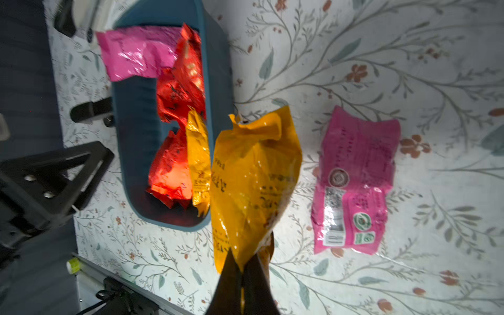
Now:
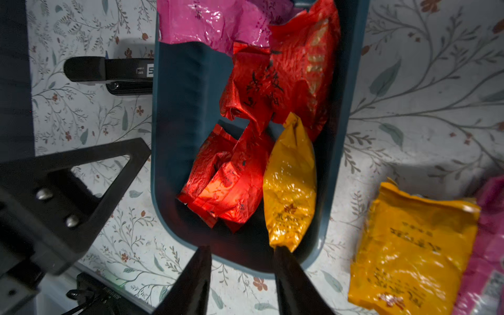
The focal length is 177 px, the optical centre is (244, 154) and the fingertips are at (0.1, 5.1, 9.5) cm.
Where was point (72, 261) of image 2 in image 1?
[50, 221]
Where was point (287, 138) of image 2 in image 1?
[190, 124]
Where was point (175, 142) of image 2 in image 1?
[139, 149]
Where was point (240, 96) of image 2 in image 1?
[164, 104]
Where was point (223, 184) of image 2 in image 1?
[166, 170]
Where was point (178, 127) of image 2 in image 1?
[139, 137]
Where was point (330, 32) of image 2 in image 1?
[193, 47]
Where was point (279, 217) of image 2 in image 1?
[195, 182]
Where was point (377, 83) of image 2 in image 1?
[263, 70]
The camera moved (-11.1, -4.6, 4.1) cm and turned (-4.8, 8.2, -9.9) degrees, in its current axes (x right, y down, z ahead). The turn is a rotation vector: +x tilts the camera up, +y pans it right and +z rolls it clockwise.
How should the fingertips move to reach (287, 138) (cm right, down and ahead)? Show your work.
Match in image 1: (190, 124)
Lens distortion: small
Without the rotation = (190, 124) rotated by (4.8, -8.2, 9.9) degrees = (167, 95)
Disparity in x = 167 - 287 = -120 px
Pixels from centre = 167 - 244 = -77 px
Depth = (focal length × move right - pixels from centre × move ahead) / disparity = (177 × (-11.1) - (-77) × 4.1) / (-120) = (-1964.7 - (-315.7)) / (-120) = -1649 / (-120) = 13.7 cm
Right of the camera = (x - centre x) × depth / focal length = (287 - 244) × 13.7 / 177 = 3.3 cm
Down from the camera = (y - centre y) × depth / focal length = (138 - 154) × 13.7 / 177 = -1.2 cm
From the fingertips = (right, down, depth) - fingertips = (3.3, -1.2, 13.7) - (0.1, 5.1, 9.5) = (3.2, -6.3, 4.2) cm
Between the fingers? no
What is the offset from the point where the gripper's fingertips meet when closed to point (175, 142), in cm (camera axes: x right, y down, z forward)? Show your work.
Match in image 1: (139, 149)
Lens distortion: small
Without the rotation = (139, 149) rotated by (4.8, -8.2, 9.9) degrees = (104, 110)
Disparity in x = 104 - 175 = -71 px
Pixels from centre = 104 - 244 = -140 px
Depth = (focal length × move right - pixels from centre × move ahead) / disparity = (177 × (-11.1) - (-140) × 4.1) / (-71) = (-1964.7 - (-574)) / (-71) = -1390.7 / (-71) = 19.6 cm
Right of the camera = (x - centre x) × depth / focal length = (175 - 244) × 19.6 / 177 = -7.6 cm
Down from the camera = (y - centre y) × depth / focal length = (142 - 154) × 19.6 / 177 = -1.3 cm
From the fingertips = (right, down, depth) - fingertips = (-7.6, -1.3, 19.6) - (0.1, 5.1, 9.5) = (-7.7, -6.4, 10.1) cm
Between the fingers? no
